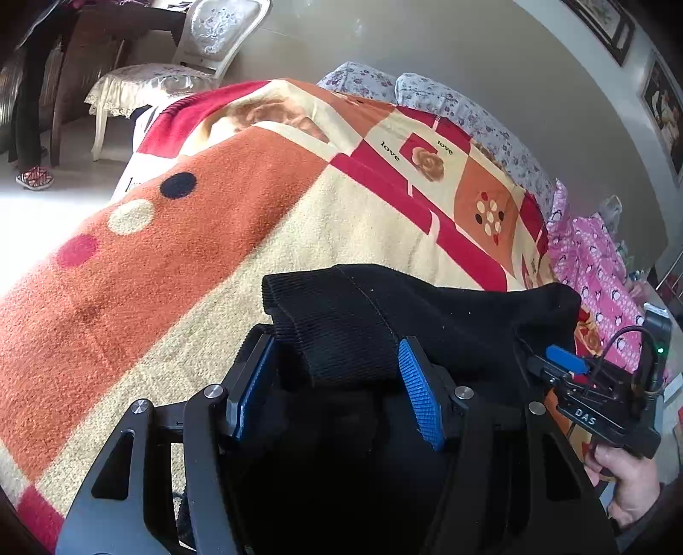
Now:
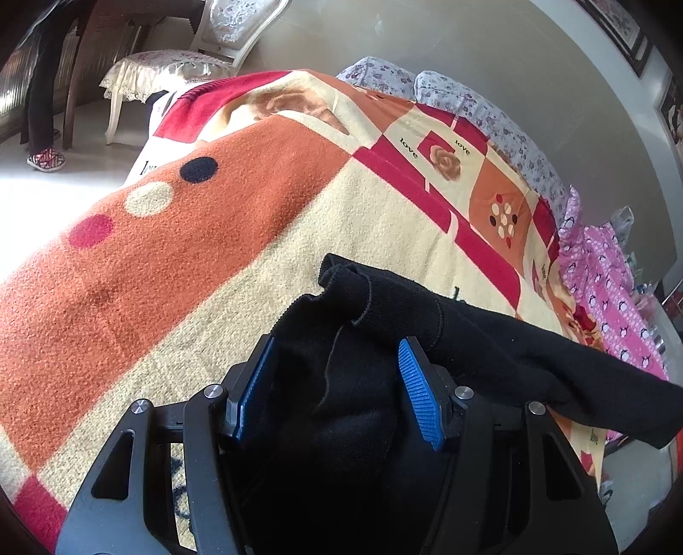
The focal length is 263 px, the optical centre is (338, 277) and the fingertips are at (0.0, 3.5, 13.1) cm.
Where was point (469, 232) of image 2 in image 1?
[453, 232]
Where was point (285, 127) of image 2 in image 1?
[262, 137]
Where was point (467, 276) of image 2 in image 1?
[450, 276]
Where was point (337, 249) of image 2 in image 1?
[317, 256]
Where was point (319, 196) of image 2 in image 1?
[297, 205]
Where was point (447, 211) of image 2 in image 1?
[428, 212]
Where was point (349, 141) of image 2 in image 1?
[326, 148]
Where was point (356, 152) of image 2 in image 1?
[333, 159]
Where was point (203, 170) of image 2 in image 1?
[182, 186]
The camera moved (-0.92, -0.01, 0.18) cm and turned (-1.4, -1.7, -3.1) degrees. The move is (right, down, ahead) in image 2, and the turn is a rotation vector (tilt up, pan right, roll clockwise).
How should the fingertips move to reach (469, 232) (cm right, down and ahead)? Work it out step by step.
Same point in image 1: (453, 232)
Lens distortion: too large to triangulate
Estimated depth ≈ 27.9 cm
Right of the camera ≈ 15.6 cm
Down from the camera ≈ -5.4 cm
Offset = (right, down, depth) - fingertips = (15.6, -5.4, 27.9) - (0.0, 3.5, 13.1) = (15.6, -8.9, 14.8) cm
Is that point where the fingertips would close? no
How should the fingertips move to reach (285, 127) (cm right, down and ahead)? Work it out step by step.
Same point in image 1: (262, 137)
Lens distortion: too large to triangulate
Estimated depth ≈ 23.5 cm
Right of the camera ≈ -5.4 cm
Down from the camera ≈ -15.6 cm
Offset = (right, down, depth) - fingertips = (-5.4, -15.6, 23.5) - (0.0, 3.5, 13.1) = (-5.4, -19.1, 10.4) cm
Is that point where the fingertips would close? no
